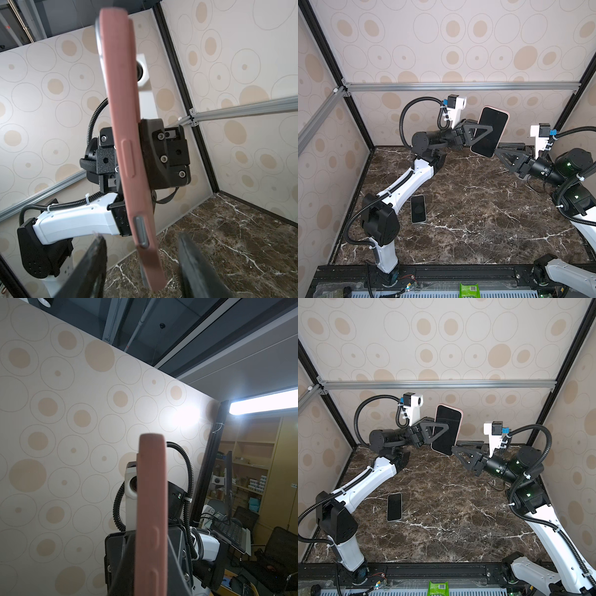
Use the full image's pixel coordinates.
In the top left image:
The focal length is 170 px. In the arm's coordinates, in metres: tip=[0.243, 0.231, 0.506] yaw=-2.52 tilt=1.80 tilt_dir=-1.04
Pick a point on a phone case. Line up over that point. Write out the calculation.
Phone case: pixel (125, 129)
Going straight down, the gripper lands at: (142, 243)
Error right in the picture ~ 0.015 m (as if seen from straight overhead; perspective puts the point's pixel left of the landing spot)
Error up in the picture ~ -0.010 m (as if seen from straight overhead; perspective puts the point's pixel above the landing spot)
Picture right, in the arm's axes = (cos(yaw), sin(yaw)) = (cos(-2.52), sin(-2.52)) = (-0.813, -0.582)
Picture up, in the arm's axes = (-sin(yaw), cos(yaw)) = (0.582, -0.813)
Move = error right * picture right + error up * picture up = 0.015 * (-0.813, -0.582) + (-0.010) * (0.582, -0.813) = (-0.018, -0.001) m
Goal = tip + move = (0.243, 0.231) + (-0.018, -0.001) = (0.225, 0.230) m
Length of the move = sqrt((-0.018)**2 + (-0.001)**2) = 0.018 m
Lined up to begin with (within 0.02 m)? 0.018 < 0.02, so yes
